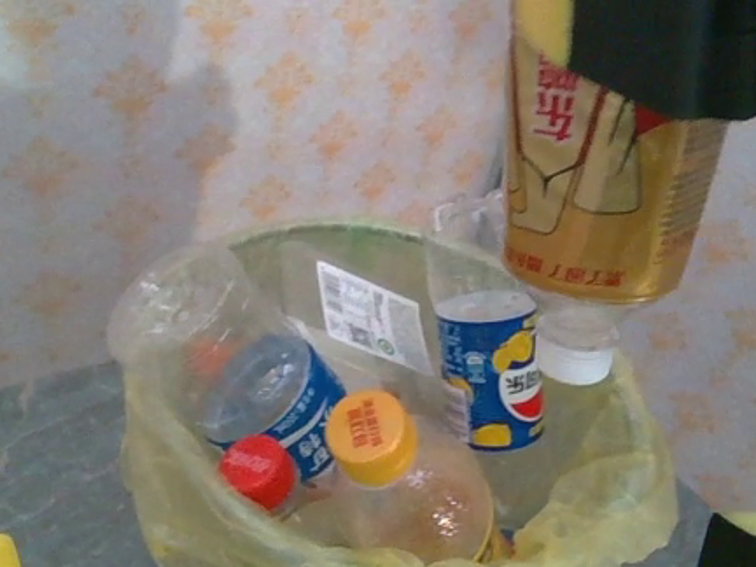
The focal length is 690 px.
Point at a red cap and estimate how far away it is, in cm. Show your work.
Location: (258, 468)
Endpoints: (235, 444), (287, 496)
Size in pixels = √((287 − 235)² + (496 − 444)²) = 74 px
Real size ≈ 3.1 cm
Depth = focal length × real size ÷ size in pixels = 690 × 3.1 ÷ 74 = 28.9 cm
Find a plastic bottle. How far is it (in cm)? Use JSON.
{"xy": [410, 490], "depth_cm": 25.9}
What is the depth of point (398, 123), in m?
0.742
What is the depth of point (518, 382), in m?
0.374
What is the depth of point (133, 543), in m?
0.547
